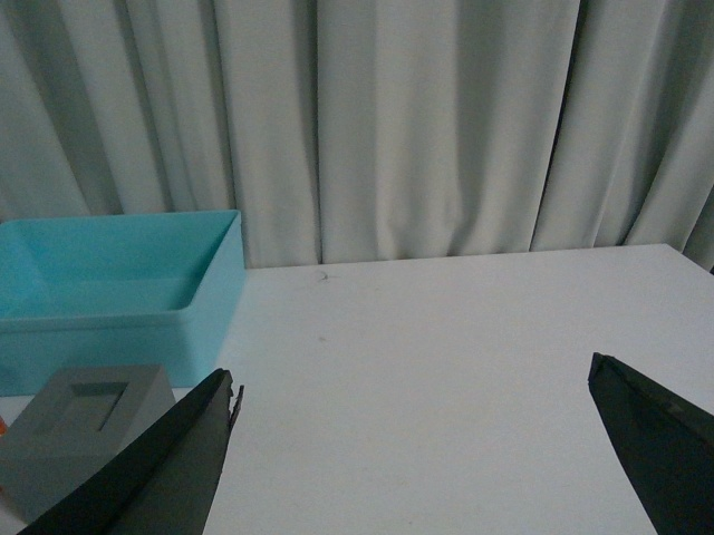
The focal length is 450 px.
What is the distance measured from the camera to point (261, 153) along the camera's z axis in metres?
0.57

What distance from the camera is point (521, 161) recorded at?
605 mm

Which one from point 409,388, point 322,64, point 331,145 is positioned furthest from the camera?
point 331,145

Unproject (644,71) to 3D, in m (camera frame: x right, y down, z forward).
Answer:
(0.354, -0.249, 0.544)

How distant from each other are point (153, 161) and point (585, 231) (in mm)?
632

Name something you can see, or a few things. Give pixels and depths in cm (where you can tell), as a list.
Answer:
- square-recess cube [77, 436]: 31.5 cm
- blue box [113, 324]

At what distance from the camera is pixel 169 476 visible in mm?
73

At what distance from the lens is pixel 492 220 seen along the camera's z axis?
2.163ft

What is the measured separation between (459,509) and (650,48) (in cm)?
56.7

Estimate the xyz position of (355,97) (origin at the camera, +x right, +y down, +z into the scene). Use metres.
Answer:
(-0.003, -0.208, 0.524)

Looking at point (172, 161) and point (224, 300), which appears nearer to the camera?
point (224, 300)

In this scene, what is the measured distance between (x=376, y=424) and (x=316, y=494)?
8.7 centimetres

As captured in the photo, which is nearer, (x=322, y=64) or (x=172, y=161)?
(x=322, y=64)

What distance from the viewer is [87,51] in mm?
495

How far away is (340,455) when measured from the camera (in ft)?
1.28

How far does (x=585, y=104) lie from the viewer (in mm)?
561

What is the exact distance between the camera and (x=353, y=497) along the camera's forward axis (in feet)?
1.17

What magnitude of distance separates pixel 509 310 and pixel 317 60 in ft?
1.26
